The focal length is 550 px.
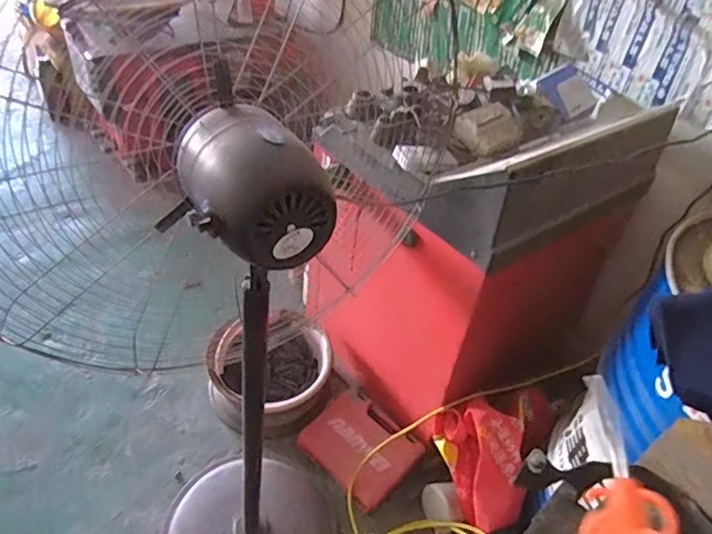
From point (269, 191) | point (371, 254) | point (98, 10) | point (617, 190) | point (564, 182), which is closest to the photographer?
point (269, 191)

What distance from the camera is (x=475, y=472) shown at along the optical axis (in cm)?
132.0

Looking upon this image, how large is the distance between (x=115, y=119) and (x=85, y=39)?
329 mm

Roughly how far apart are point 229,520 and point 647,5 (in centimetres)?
161.5

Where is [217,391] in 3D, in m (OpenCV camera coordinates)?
(-0.407, 0.366, 1.607)

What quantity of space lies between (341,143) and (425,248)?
41.0cm

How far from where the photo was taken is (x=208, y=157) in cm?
60.9

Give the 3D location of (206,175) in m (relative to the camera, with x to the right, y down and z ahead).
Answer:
(-0.165, -0.102, 0.607)

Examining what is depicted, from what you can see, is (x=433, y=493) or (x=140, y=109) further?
(x=140, y=109)

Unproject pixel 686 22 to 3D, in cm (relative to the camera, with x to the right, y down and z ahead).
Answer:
(76.2, -56.4, 126.5)

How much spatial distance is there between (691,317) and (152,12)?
7.168ft

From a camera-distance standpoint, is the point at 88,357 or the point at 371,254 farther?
the point at 88,357

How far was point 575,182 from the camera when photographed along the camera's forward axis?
1.04 metres

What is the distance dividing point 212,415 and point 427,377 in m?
0.61

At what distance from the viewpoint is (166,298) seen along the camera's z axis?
1952 mm

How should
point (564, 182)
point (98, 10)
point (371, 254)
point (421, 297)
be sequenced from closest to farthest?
point (564, 182) → point (371, 254) → point (421, 297) → point (98, 10)

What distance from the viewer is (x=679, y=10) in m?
1.27

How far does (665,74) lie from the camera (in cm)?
134.0

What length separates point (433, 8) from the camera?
194.4cm

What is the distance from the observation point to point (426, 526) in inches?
53.36

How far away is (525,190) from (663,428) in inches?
17.29

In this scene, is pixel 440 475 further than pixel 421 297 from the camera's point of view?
No

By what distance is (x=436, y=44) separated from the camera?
78.59 inches
